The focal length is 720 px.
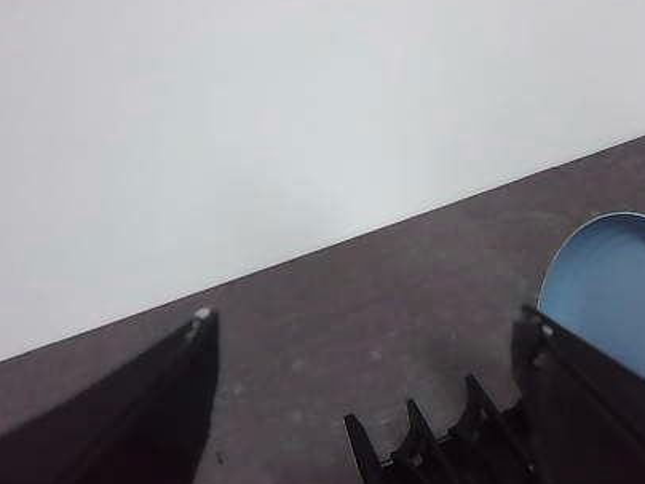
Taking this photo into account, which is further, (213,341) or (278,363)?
(278,363)

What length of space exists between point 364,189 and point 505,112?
204 mm

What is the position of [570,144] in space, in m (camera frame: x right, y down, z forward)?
(0.330, -0.129, 0.941)

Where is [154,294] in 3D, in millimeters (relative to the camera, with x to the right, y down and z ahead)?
(-204, 63, 907)

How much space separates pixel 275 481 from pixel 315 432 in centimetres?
5.8

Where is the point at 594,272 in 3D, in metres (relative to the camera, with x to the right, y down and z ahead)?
(0.226, 0.025, 0.595)

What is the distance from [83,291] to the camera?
88.3 cm

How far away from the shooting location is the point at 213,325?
0.388 ft

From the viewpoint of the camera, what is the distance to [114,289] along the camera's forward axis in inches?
35.06

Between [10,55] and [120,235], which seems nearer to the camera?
[10,55]

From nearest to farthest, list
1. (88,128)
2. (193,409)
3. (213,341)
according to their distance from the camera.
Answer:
(193,409) < (213,341) < (88,128)

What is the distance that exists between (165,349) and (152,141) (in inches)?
29.23

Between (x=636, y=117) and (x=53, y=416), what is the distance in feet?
3.233

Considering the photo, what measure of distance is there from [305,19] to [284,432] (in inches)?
17.08

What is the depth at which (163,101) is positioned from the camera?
31.53 inches

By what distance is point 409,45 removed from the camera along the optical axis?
0.830m

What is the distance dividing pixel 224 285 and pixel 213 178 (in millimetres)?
143

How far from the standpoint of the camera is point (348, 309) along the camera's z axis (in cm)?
81.9

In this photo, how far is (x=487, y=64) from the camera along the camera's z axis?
861 millimetres

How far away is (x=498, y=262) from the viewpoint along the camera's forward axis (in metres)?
0.823

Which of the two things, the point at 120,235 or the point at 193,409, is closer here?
the point at 193,409

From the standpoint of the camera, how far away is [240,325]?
844mm

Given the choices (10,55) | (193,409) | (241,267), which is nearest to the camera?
(193,409)
